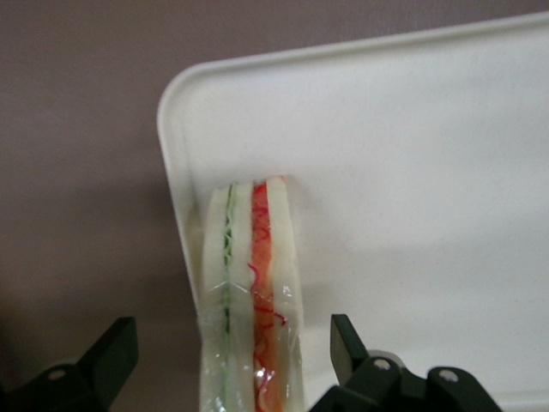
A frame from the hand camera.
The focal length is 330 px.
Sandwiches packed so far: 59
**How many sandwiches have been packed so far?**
59 sandwiches

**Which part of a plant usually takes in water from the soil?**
The roots.

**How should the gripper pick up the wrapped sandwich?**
Gently, by its sides, without squashing it.

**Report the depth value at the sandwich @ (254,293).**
~16.9 centimeters.

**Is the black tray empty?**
The tray is white, and it isn't empty.

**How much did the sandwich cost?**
Can't tell from the photo.

